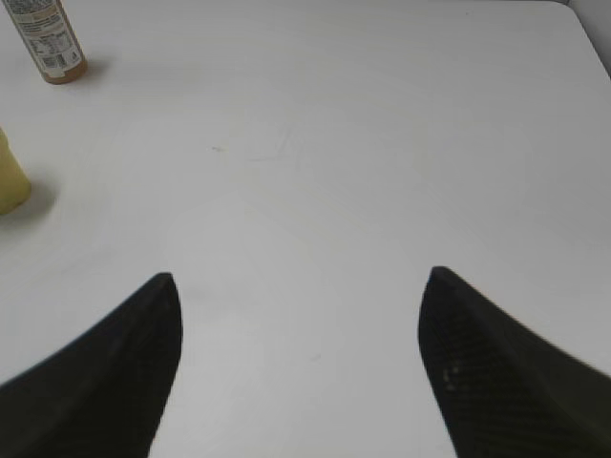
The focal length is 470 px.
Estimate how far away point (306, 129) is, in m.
0.47
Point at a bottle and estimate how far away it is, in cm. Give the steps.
Location: (43, 26)
Edges: (26, 46), (69, 24)
Size in the image = √((69 - 26)² + (46 - 24)²) = 48 px
True size ≈ 4.8 cm
Depth = focal length · true size / size in the image = 470 · 4.8 / 48 = 47.0 cm
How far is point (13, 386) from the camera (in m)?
0.07
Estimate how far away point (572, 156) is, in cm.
43.4
